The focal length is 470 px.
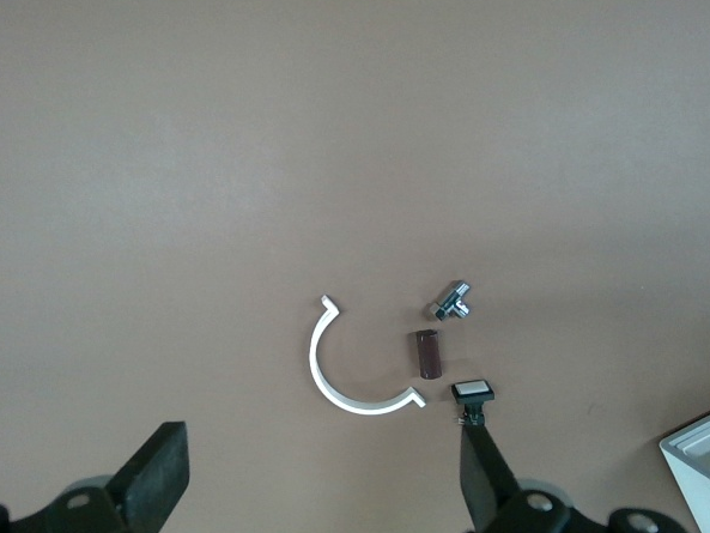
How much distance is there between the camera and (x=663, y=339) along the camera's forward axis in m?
0.648

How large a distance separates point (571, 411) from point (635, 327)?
0.483ft

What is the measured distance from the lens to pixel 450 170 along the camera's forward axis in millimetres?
610

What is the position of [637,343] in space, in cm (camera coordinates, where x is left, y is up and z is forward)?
(-39.7, -10.8, 64.7)

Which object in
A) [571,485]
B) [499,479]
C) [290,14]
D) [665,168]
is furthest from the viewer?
[571,485]

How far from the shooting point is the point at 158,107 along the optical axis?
58.8 cm

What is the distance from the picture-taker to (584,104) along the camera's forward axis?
60.6 cm

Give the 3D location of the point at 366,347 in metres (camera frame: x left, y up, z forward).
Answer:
(-0.016, -0.111, 0.634)

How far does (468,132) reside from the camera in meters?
0.605

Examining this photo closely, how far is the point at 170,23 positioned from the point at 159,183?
0.650ft

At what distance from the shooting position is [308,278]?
0.620m

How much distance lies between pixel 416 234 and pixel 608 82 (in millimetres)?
318

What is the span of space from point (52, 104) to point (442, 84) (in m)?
0.495

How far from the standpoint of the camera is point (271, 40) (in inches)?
22.96

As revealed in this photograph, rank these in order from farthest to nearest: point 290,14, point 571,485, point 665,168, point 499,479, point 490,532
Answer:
point 571,485 → point 665,168 → point 290,14 → point 499,479 → point 490,532

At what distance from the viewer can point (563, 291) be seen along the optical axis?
63.4 centimetres

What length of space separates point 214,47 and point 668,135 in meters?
0.601

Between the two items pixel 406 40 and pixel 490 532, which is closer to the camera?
pixel 490 532

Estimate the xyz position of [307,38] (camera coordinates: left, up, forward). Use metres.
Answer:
(0.060, 0.286, 0.584)

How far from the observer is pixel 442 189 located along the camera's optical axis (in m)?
0.613

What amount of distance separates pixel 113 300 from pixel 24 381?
170mm

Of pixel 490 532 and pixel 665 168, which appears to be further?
pixel 665 168

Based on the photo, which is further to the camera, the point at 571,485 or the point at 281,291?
the point at 571,485
